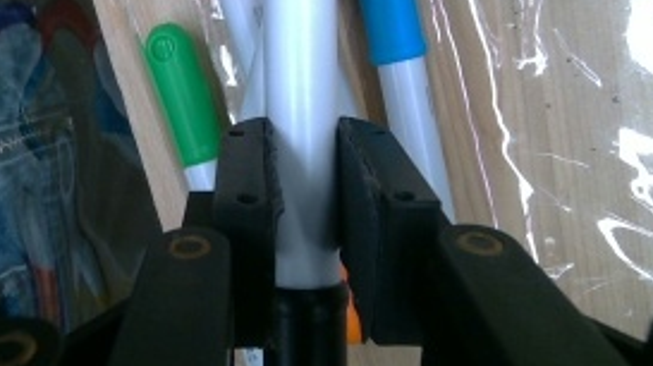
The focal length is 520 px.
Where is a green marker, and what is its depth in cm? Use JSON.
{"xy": [178, 77], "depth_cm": 17.0}
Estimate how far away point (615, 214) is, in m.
0.167
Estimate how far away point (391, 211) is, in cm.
7.6
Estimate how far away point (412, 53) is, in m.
0.156
